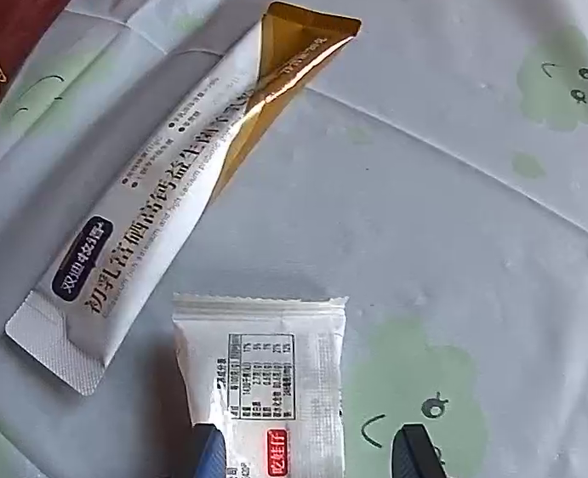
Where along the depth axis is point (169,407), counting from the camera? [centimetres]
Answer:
Around 14.4 cm.
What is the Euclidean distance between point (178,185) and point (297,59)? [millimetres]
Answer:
roughly 71 mm
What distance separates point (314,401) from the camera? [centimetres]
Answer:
That's 13.4 cm.
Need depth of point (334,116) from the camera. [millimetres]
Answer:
It's 194 mm away.
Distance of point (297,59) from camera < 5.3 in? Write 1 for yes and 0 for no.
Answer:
0
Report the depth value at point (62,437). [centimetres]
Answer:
Estimated at 14.1 cm.
